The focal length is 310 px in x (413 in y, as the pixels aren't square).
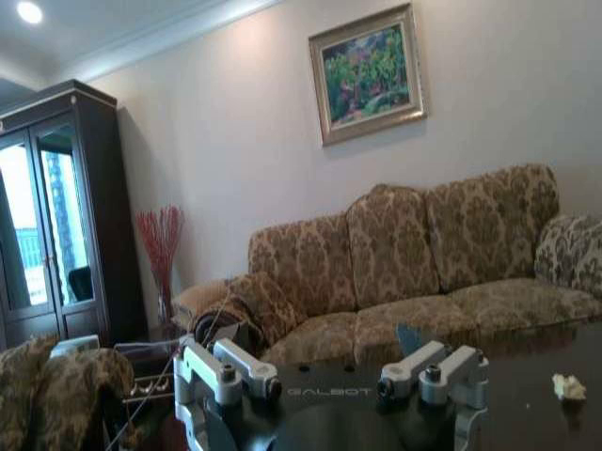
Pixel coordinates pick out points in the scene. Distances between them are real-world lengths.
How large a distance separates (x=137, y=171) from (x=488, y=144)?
111.92 inches

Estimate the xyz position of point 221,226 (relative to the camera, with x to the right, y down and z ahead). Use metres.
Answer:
(-0.695, -0.016, 2.550)

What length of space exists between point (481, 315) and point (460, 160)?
1091 mm

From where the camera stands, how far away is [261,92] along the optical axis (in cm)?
245.5

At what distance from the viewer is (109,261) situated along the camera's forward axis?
2.393 meters

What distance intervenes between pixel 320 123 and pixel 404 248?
0.967 m

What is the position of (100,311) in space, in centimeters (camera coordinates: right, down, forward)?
(-157.0, 47.5, 231.4)

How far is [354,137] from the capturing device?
232.6 cm

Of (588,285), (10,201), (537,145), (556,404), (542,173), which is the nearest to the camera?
(556,404)

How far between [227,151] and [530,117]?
225.3cm

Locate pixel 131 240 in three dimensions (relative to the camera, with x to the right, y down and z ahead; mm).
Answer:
(-1525, 72, 2660)

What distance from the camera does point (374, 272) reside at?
6.490ft

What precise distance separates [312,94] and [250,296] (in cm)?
131.0

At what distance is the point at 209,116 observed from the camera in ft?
8.357

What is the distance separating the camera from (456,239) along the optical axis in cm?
187.3

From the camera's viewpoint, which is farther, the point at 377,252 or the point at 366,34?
the point at 366,34

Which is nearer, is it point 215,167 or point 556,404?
point 556,404

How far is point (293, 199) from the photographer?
2.424m

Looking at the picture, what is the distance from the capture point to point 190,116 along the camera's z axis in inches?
101.57

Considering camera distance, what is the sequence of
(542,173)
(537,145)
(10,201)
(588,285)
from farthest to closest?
(10,201) → (537,145) → (542,173) → (588,285)

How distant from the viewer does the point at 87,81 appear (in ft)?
9.111

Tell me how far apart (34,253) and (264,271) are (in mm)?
1893

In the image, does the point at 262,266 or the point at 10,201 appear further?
the point at 10,201
